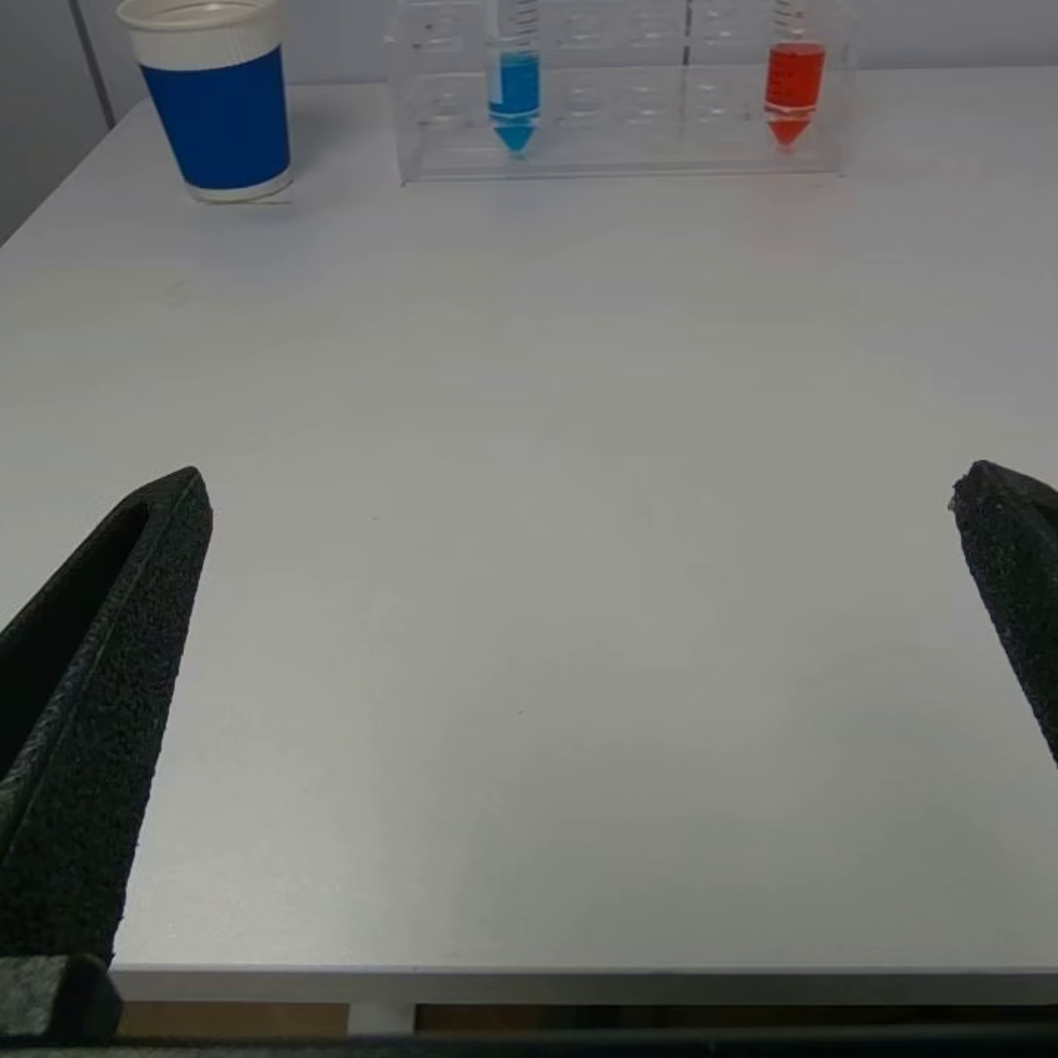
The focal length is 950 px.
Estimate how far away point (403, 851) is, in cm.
22.7
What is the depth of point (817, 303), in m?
0.404
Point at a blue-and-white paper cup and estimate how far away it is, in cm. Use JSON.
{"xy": [206, 108], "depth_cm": 46.6}
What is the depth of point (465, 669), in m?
0.266
